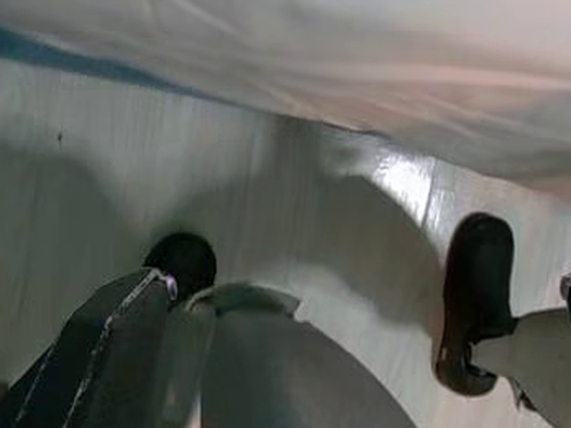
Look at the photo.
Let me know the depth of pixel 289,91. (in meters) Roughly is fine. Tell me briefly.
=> The distance from the camera to pixel 289,91 is 0.24 meters.
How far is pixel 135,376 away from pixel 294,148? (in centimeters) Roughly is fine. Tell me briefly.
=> As the crow flies, pixel 135,376 to pixel 294,148 is 56 centimeters.
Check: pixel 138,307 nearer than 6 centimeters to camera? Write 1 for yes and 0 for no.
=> 0
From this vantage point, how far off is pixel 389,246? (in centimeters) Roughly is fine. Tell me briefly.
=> Looking through the camera, pixel 389,246 is about 67 centimeters away.
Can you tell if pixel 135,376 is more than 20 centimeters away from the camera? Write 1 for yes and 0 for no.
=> 0
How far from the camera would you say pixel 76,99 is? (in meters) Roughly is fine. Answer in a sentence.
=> Relative to the camera, pixel 76,99 sits at a depth of 0.62 meters.
